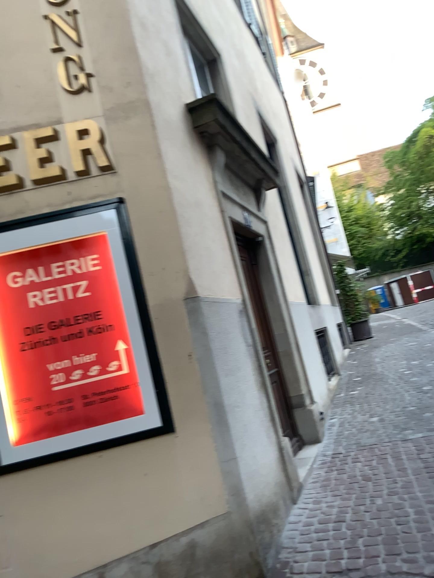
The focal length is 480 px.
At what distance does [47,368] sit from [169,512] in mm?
1112

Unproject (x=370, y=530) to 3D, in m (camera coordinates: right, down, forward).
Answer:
(0.96, 1.53, 3.03)

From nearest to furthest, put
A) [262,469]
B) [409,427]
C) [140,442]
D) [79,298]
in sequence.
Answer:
[140,442] → [79,298] → [262,469] → [409,427]

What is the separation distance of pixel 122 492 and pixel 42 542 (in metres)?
0.51

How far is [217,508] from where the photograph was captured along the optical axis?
277cm

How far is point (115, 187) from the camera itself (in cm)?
300

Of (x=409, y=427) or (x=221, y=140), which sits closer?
(x=221, y=140)

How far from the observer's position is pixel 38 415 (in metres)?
2.88

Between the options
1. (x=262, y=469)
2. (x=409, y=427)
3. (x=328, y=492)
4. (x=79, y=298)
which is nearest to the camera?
(x=79, y=298)

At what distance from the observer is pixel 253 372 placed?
3.69 m

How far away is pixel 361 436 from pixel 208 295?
2640 millimetres

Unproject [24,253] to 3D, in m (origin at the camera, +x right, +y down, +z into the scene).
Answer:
(-1.20, -0.21, 3.00)

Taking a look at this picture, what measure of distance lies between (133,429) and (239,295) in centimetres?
148

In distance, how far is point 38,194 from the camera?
2955mm

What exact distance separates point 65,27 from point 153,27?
2.58 ft

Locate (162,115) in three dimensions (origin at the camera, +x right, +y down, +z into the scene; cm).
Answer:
(-38, -119, 333)

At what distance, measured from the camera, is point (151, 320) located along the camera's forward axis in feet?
9.50

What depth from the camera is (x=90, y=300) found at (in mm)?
2982

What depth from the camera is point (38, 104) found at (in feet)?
9.98

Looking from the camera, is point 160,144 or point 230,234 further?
point 230,234

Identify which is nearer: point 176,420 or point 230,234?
point 176,420

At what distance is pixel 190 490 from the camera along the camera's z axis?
2.78 metres

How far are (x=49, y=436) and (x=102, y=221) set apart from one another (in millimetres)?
1319
